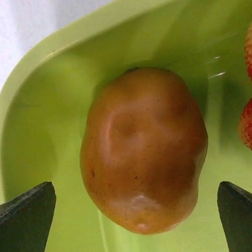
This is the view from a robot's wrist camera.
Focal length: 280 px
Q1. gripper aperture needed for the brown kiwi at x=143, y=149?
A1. Around 6.2 cm, I'd say.

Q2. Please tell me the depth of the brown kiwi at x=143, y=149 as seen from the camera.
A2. Around 12.5 cm.

